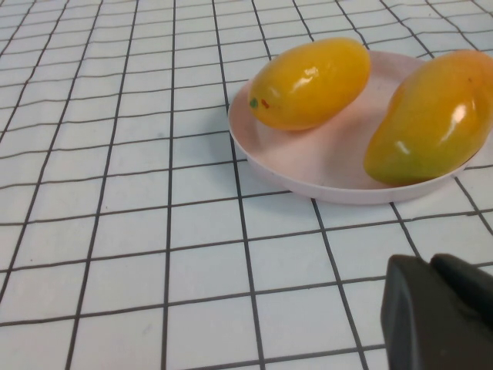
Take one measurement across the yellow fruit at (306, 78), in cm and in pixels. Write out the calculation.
Actual span ≈ 5.7 cm
Edges: (288, 50), (332, 116)
Span in pixels = √((332 - 288)² + (116 - 50)²) = 79 px
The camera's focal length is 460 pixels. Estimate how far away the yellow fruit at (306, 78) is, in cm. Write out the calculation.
Distance from the camera = focal length × actual span / span in pixels = 460 × 5.7 / 79 = 33.2 cm
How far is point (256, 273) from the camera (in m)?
0.268
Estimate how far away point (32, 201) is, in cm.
33.6
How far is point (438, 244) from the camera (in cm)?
27.1
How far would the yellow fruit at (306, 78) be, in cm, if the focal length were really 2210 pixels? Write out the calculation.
Distance from the camera = focal length × actual span / span in pixels = 2210 × 5.7 / 79 = 159.5 cm
